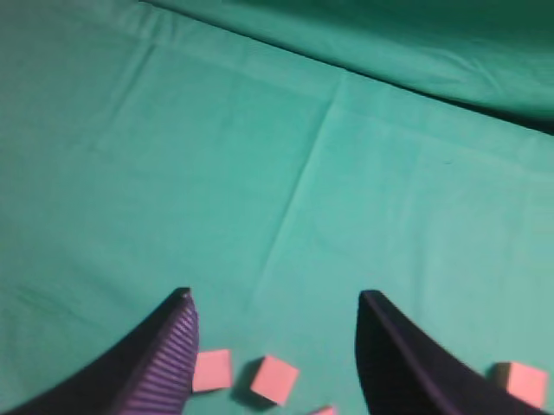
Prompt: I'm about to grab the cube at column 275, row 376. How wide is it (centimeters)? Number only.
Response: 2.9

